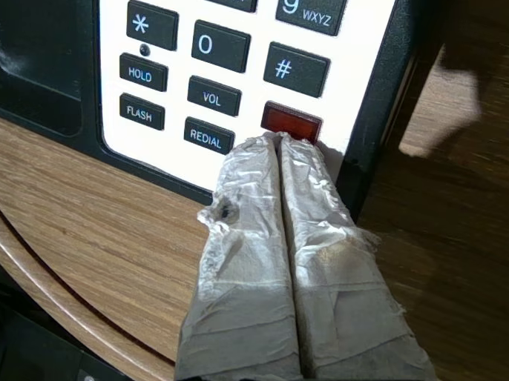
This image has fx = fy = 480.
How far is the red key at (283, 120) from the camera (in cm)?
12.2
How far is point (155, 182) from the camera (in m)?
0.150
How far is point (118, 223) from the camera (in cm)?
20.3
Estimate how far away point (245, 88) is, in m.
0.121
